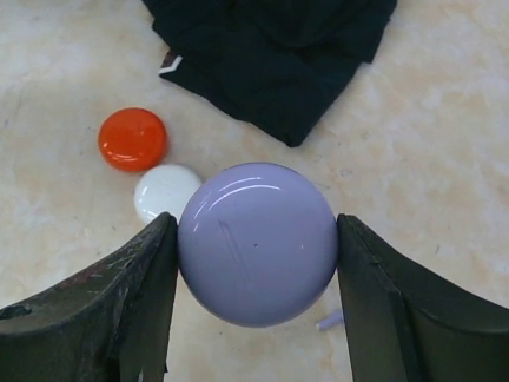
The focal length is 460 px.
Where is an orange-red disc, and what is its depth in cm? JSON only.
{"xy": [132, 138], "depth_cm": 32.8}
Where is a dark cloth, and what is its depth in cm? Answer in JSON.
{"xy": [273, 2], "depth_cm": 33.8}
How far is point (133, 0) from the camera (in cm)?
39.6
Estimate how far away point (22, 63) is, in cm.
35.8
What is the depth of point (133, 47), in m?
0.38
